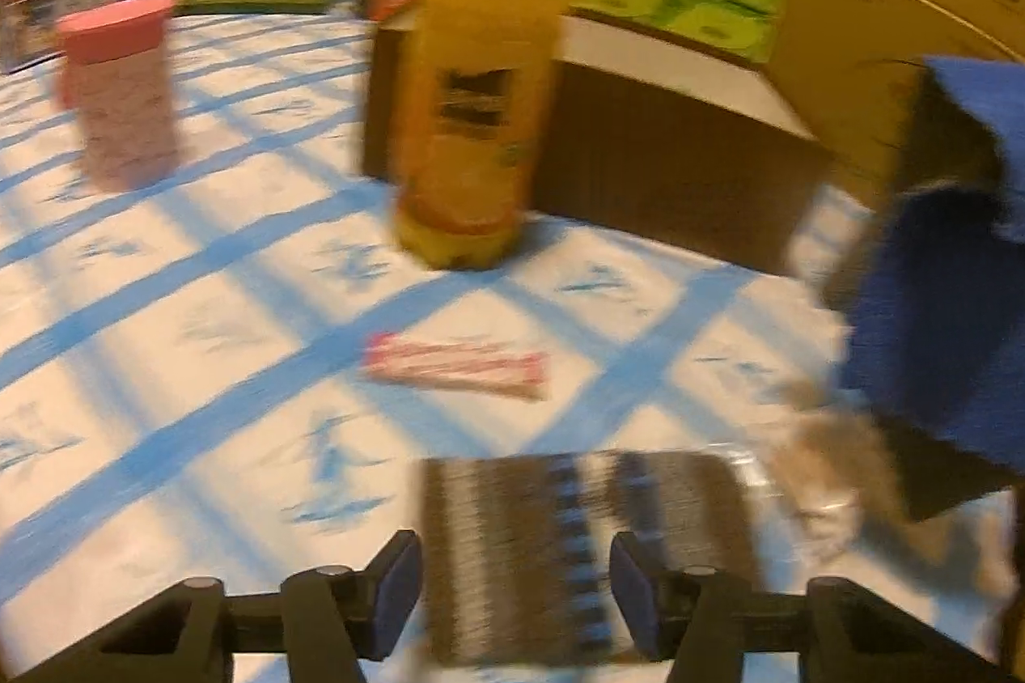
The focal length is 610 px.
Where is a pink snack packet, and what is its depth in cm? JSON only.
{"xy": [453, 371], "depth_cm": 30.1}
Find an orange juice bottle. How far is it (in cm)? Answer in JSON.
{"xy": [485, 95], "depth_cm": 28.9}
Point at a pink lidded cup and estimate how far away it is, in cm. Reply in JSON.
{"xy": [117, 95], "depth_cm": 31.3}
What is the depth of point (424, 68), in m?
0.288
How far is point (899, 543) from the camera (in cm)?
28.3
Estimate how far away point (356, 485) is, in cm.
24.9
